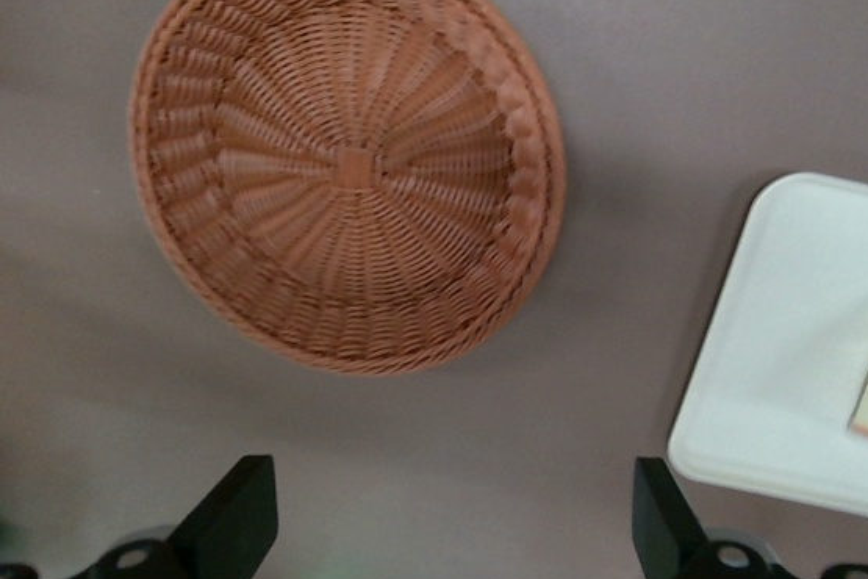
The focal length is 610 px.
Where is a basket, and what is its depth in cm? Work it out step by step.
Location: (349, 144)
Endpoints: (132, 152), (562, 152)
Apparent span = 562 − 132 = 430 px
Real span ≈ 28.7 cm
Depth = focal length × real span / apparent span = 610 × 28.7 / 430 = 40.7 cm
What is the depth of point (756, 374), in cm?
48.0
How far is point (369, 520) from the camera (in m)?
0.57
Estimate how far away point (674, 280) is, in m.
0.46
